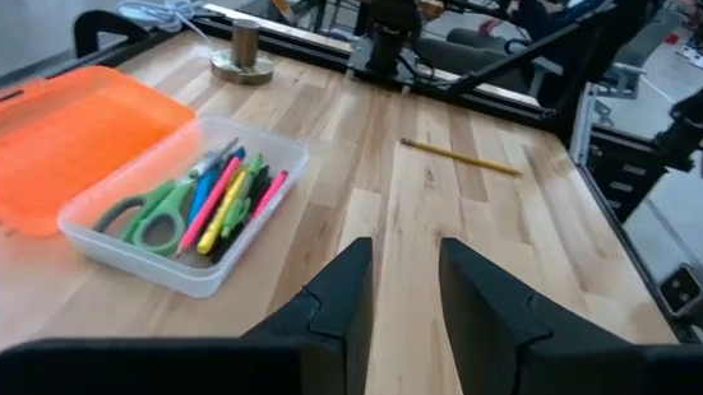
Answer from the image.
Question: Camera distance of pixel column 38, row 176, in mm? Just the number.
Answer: 379

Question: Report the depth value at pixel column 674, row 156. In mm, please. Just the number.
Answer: 782

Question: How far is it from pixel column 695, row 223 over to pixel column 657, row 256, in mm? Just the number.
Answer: 747

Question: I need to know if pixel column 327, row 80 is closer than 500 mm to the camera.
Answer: No

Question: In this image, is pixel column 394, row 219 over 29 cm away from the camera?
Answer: Yes

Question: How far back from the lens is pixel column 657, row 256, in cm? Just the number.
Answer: 220.4

